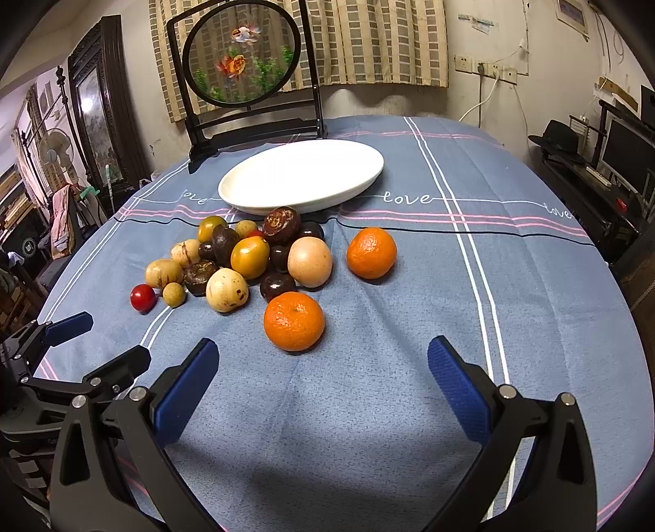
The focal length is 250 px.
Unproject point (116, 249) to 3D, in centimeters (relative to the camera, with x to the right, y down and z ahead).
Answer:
(-37.0, -3.1, 33.3)

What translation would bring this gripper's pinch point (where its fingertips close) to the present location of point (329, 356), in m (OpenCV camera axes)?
(0.003, 0.028, 0.045)

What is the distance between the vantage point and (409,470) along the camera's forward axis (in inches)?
4.20

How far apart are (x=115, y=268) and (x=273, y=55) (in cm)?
54.3

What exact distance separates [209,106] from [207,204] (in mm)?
1048

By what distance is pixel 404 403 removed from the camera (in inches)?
5.47

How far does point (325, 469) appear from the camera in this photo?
115 mm

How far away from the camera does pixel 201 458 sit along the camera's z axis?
119mm

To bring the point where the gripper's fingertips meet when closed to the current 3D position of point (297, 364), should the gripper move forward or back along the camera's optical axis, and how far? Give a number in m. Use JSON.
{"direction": "forward", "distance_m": 0.044}

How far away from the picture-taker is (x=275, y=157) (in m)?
0.443

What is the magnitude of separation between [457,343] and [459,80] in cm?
123.3

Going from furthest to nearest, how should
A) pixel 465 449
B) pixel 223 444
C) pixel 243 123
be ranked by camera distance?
pixel 243 123 → pixel 223 444 → pixel 465 449

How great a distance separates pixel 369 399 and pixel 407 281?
4.33 inches

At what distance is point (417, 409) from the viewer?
13.4cm

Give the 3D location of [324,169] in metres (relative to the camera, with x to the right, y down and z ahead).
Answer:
(-0.001, -0.166, 0.403)

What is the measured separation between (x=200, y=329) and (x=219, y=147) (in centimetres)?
55.7

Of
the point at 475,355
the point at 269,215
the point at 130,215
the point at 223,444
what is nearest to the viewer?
the point at 223,444

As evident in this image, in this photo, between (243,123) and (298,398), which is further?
(243,123)

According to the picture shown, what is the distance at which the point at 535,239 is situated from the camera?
0.712ft

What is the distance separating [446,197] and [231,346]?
0.306 meters

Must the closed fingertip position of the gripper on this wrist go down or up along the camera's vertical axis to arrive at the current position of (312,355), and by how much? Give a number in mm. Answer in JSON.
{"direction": "down", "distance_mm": 28}

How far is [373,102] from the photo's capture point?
0.985 metres

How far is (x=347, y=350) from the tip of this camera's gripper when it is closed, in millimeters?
55

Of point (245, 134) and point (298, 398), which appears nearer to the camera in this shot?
point (298, 398)

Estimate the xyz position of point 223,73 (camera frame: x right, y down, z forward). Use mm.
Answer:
(-245, -469, 437)

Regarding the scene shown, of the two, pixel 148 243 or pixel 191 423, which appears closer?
pixel 191 423

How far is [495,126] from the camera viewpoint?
2.899 ft
